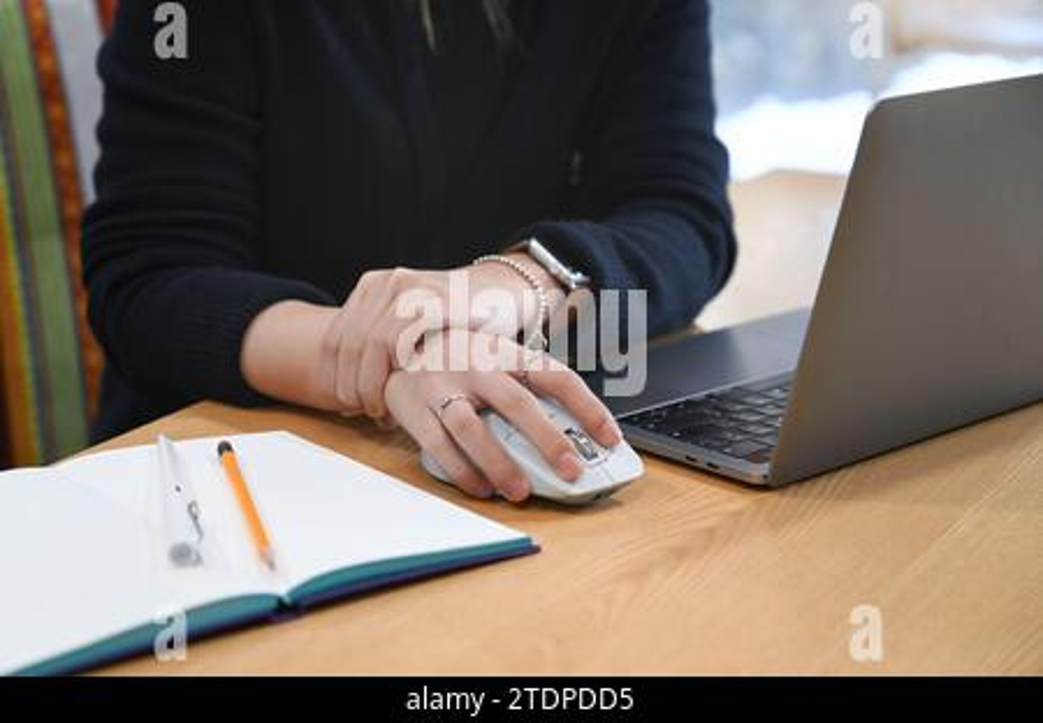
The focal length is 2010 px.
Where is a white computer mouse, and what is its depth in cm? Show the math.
Pixel: (543, 473)
Opposite edges: (422, 453), (643, 473)
Apparent size = √((643 - 422)² + (473 - 453)²) = 222 px
Actual size ≈ 9.2 cm
Distance from the camera = focal length × actual size / apparent size = 2010 × 9.2 / 222 = 83.3 cm
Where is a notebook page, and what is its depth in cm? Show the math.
Pixel: (348, 510)
Opposite edges: (249, 483), (527, 538)
Apparent size = √((527 - 249)² + (538 - 483)²) = 283 px
Actual size ≈ 11.3 cm
Distance from the camera = focal length × actual size / apparent size = 2010 × 11.3 / 283 = 80.3 cm
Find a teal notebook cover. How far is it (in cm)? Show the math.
Pixel: (281, 608)
Opposite edges: (17, 673), (527, 538)
Apparent size = √((527 - 17)² + (673 - 538)²) = 528 px
Actual size ≈ 19.1 cm
Distance from the camera = focal length × actual size / apparent size = 2010 × 19.1 / 528 = 72.7 cm
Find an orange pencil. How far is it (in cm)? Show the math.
Pixel: (246, 504)
Opposite edges: (221, 443), (274, 568)
Apparent size = √((274 - 221)² + (568 - 443)²) = 136 px
Actual size ≈ 5.6 cm
Distance from the camera = focal length × actual size / apparent size = 2010 × 5.6 / 136 = 82.8 cm
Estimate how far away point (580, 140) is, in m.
1.29
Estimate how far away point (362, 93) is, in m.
1.15
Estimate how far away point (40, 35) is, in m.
1.31
